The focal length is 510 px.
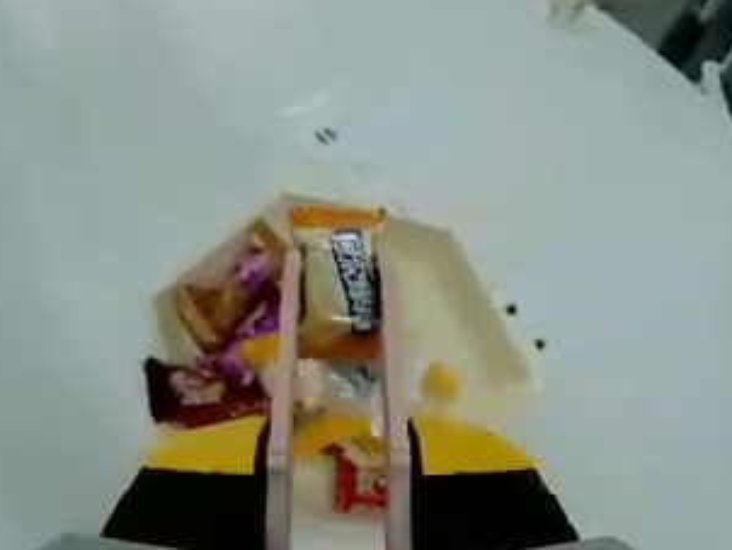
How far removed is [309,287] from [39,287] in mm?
248

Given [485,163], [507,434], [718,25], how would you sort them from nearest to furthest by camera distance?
[507,434]
[485,163]
[718,25]

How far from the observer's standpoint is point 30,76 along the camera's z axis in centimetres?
35.7

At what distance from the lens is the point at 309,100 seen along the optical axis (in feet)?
1.370

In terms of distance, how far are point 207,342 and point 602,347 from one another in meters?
0.280

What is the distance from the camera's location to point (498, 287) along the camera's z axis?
1.200ft

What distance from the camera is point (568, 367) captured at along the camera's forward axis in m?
0.346

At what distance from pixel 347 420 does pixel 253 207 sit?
17.0 centimetres

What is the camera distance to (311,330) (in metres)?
0.120

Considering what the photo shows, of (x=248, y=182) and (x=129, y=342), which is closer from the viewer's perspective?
(x=129, y=342)

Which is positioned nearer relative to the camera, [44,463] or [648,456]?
[44,463]

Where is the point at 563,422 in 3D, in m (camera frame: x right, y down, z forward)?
(0.133, 0.105, 0.323)

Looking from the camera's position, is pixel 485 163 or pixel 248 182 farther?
pixel 485 163

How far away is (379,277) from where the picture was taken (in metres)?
0.126

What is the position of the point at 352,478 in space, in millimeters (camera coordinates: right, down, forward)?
(-6, 110, 260)

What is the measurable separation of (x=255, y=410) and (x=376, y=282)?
158mm

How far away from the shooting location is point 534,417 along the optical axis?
1.051 feet

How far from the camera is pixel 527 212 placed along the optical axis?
0.412 m

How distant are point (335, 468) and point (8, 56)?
44.7 cm

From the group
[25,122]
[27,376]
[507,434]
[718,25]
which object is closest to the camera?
[27,376]

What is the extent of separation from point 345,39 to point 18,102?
32.1 cm

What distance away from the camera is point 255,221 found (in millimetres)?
306

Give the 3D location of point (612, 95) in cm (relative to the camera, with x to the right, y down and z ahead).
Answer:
(30.6, -20.8, 55.1)
